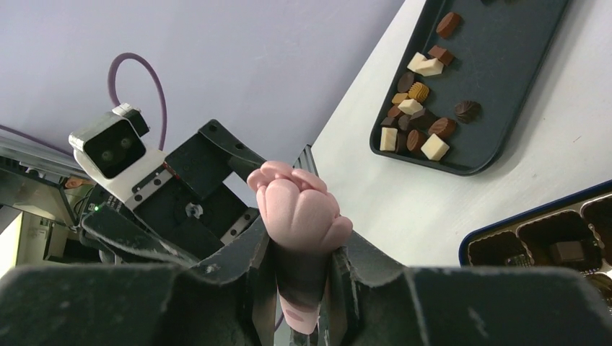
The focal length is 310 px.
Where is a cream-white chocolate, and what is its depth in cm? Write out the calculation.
Pixel: (434, 148)
Edge pixels: (427, 157), (442, 139)
Size in the image = √((442 - 427)² + (157 - 139)²) = 23 px
Physical size ≈ 2.8 cm
Distance = focal length · physical size / size in the image = 310 · 2.8 / 23 = 37.7 cm
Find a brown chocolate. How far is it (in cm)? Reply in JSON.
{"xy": [442, 127], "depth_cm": 39.6}
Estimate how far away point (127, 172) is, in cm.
27.0
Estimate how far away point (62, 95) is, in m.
0.674
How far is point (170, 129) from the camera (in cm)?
75.6
